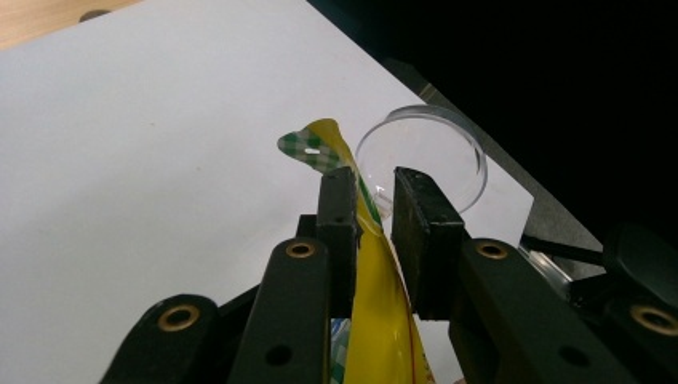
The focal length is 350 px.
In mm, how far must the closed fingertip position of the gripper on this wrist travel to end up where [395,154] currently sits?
103

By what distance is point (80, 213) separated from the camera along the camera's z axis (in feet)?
0.85

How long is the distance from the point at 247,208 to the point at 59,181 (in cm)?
14.2

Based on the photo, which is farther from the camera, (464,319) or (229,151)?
(229,151)

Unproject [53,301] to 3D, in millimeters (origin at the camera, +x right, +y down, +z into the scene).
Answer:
(-190, 74, 230)

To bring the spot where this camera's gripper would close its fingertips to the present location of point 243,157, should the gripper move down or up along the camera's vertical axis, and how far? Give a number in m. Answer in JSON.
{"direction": "up", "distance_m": 0.039}

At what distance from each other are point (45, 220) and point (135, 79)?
0.488ft

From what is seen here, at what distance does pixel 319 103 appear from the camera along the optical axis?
398mm

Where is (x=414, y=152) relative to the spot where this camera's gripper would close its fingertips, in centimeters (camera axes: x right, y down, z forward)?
(3.5, -2.9, 9.2)

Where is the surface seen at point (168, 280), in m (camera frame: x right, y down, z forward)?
(-0.128, 0.068, 0.262)

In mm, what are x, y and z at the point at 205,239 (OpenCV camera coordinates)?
(-109, 40, 285)

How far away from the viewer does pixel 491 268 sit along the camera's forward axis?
0.221 ft

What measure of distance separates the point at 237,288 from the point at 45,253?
134mm

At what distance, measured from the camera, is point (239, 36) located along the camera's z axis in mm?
397

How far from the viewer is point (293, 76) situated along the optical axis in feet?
1.32

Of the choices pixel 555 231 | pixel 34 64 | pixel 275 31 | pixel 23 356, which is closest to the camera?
pixel 23 356

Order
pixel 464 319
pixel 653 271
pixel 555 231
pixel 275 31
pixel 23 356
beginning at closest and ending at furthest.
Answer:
pixel 464 319, pixel 23 356, pixel 653 271, pixel 275 31, pixel 555 231

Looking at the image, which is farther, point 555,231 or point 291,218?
point 555,231

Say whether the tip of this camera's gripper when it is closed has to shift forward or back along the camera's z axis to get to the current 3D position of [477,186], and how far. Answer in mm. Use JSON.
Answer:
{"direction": "forward", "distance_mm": 91}

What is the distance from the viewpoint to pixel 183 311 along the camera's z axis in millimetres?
61

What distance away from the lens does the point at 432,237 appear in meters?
0.08

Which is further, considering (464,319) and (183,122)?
(183,122)

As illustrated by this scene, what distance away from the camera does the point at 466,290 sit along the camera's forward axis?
0.243 ft

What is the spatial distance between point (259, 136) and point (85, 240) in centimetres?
17.0

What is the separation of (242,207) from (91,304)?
5.06 inches

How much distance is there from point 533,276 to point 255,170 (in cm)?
29.1

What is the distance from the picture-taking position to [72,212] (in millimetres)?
257
